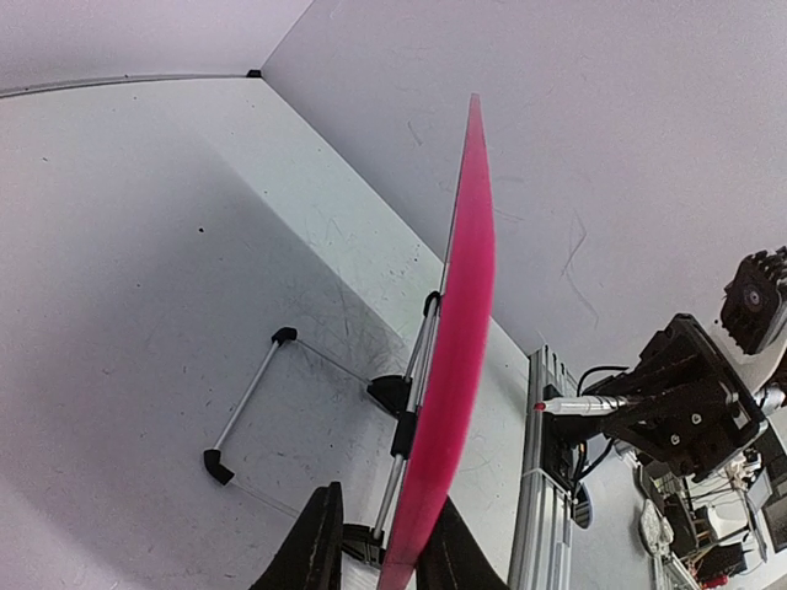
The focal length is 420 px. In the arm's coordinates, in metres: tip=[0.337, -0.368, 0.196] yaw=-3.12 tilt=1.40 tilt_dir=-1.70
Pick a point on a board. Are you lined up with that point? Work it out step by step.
Board: at (446, 427)
Spot straight below the gripper: (173, 573)
Gap right in the image ≈ -0.023 m (as if seen from straight overhead; perspective puts the point's pixel right of the landing spot)
Gap up in the image ≈ -0.009 m (as if seen from straight overhead; perspective puts the point's pixel above the landing spot)
Image right, in the arm's axes = (cos(yaw), sin(yaw)) = (cos(-3.12), sin(-3.12)) = (-1.000, -0.022)
Image up, in the arm's axes = (-sin(yaw), cos(yaw)) = (0.022, -1.000)
Move = gap right * image right + gap up * image up = -0.023 * (-1.000, -0.022) + (-0.009) * (0.022, -1.000) = (0.023, 0.010) m
Goal = tip + move = (0.337, -0.368) + (0.023, 0.010) = (0.360, -0.358) m
Distance to move = sqrt(0.023^2 + 0.010^2) = 0.025 m
Lined up (within 0.02 m)? 0.025 >= 0.02, so no
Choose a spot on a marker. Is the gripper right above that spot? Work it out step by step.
Marker: at (585, 405)
Spot straight below the gripper: (173, 573)
Gap right in the image ≈ 0.122 m
Gap up in the image ≈ 0.072 m
Image right, in the arm's axes = (cos(yaw), sin(yaw)) = (cos(-3.12), sin(-3.12)) = (-1.000, -0.022)
Image up, in the arm's axes = (-sin(yaw), cos(yaw)) = (0.022, -1.000)
Move = gap right * image right + gap up * image up = 0.122 * (-1.000, -0.022) + 0.072 * (0.022, -1.000) = (-0.120, -0.075) m
Goal = tip + move = (0.337, -0.368) + (-0.120, -0.075) = (0.217, -0.443) m
Distance to move = sqrt((-0.120)^2 + (-0.075)^2) = 0.142 m
Lined up (within 0.02 m)? 0.142 >= 0.02, so no
